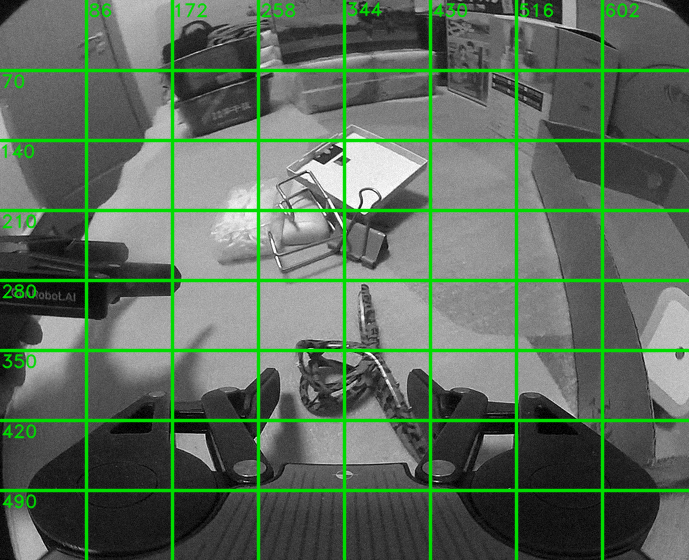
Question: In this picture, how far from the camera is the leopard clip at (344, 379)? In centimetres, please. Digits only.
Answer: 16.3

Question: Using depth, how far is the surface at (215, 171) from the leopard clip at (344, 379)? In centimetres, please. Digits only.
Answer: 35.6

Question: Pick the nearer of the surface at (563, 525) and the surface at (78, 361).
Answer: surface at (563, 525)

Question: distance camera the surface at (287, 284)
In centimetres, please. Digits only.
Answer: 23.3

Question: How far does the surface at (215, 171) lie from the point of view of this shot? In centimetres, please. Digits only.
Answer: 38.8

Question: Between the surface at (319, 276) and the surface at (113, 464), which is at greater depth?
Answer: surface at (319, 276)

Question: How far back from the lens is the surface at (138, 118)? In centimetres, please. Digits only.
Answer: 124.5

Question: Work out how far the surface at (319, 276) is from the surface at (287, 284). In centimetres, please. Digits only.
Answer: 2.4

